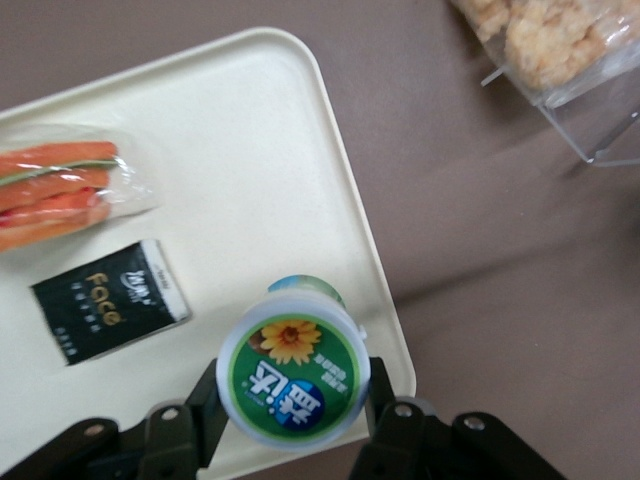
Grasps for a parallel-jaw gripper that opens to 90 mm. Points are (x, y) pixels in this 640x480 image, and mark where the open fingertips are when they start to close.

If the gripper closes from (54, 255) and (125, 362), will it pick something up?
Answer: No

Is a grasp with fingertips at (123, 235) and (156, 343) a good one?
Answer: Yes

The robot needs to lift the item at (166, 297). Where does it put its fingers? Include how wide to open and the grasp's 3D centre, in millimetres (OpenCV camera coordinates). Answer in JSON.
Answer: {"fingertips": [[105, 367], [119, 235]], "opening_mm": 87, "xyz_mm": [-137, 40, 246]}

